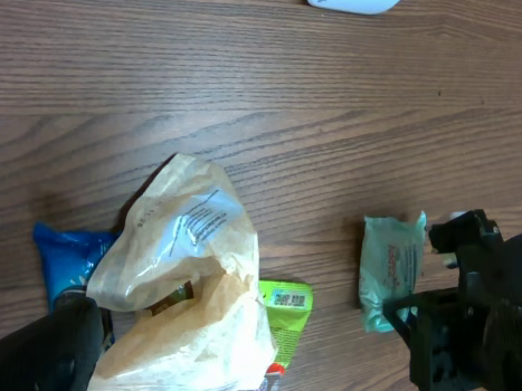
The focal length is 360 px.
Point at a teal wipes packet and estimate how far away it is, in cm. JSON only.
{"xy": [394, 239], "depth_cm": 35.5}
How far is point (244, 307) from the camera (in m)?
0.24
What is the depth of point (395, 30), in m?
0.37
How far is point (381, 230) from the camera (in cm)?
35.9
